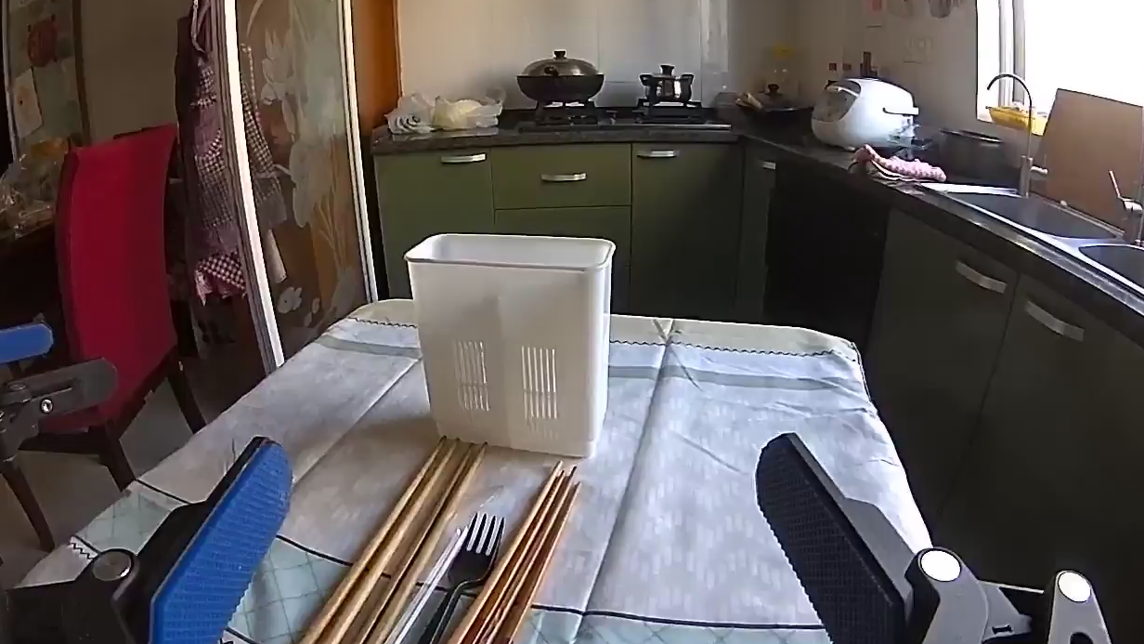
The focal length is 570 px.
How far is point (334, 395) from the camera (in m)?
0.53
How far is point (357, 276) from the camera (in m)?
1.77
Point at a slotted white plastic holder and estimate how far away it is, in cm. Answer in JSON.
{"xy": [513, 314], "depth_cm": 39.0}
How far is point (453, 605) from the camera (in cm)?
29.7
